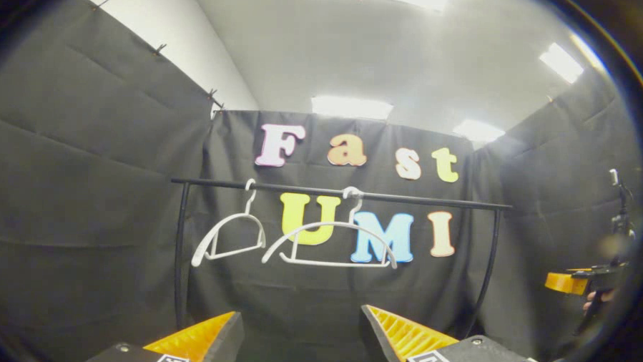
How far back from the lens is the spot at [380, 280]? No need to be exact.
Roughly 107 cm from the viewpoint.
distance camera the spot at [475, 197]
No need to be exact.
128 cm from the camera.
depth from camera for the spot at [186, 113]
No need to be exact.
Around 112 cm.
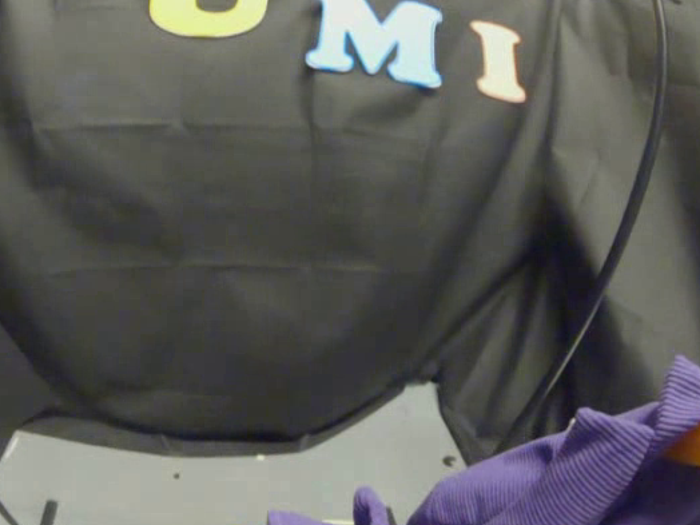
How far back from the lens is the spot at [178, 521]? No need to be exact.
Roughly 68 cm from the viewpoint.
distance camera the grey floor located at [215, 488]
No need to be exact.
80 cm from the camera.
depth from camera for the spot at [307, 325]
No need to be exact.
Around 101 cm.
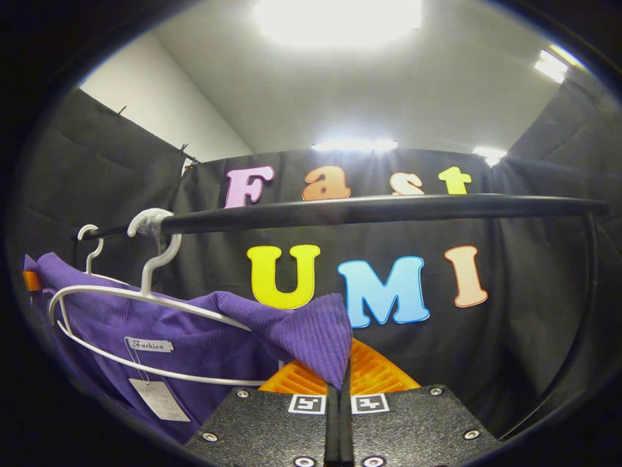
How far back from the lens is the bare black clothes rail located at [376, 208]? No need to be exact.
Roughly 12 cm from the viewpoint.
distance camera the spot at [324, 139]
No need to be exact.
268 cm from the camera.
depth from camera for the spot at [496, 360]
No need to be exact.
Around 50 cm.
